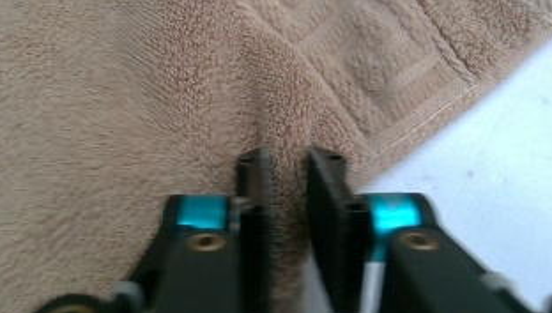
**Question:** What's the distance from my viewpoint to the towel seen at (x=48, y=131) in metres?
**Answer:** 0.101 metres.

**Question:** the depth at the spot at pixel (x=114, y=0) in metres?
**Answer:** 0.128 metres.

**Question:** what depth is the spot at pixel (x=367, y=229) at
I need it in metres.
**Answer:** 0.076 metres.

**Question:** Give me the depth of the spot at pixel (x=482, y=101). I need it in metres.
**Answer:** 0.128 metres.

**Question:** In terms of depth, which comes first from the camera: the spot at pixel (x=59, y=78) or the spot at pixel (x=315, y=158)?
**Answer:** The spot at pixel (x=315, y=158).

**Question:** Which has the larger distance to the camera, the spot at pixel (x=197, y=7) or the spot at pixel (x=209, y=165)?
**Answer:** The spot at pixel (x=197, y=7).

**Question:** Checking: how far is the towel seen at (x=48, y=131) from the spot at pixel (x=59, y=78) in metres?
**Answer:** 0.021 metres.

